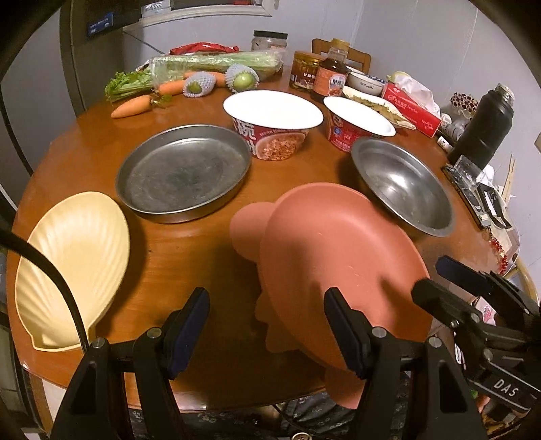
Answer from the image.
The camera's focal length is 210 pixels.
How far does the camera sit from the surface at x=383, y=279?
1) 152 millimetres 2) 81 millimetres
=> 1)
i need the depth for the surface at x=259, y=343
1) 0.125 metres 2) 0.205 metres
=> 1)
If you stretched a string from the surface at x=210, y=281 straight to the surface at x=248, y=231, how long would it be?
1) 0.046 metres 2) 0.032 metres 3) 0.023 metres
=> 1)
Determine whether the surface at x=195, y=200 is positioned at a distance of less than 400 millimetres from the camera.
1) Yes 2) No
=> 1)
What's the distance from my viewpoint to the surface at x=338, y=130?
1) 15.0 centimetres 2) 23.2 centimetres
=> 2)
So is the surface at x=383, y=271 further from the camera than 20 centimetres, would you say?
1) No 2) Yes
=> 1)
